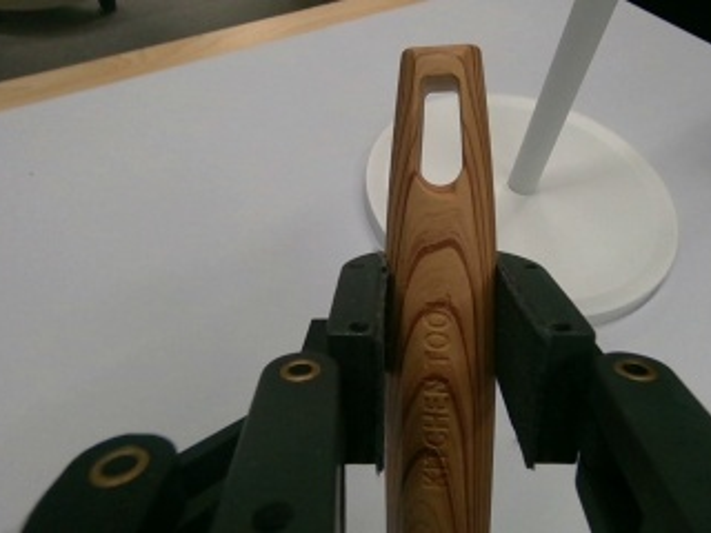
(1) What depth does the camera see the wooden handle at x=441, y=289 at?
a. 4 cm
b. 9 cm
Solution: b.
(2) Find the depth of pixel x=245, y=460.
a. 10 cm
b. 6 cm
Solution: b.
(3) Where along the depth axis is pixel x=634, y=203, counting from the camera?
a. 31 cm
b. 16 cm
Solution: a.
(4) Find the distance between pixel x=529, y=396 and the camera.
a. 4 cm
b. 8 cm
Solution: b.
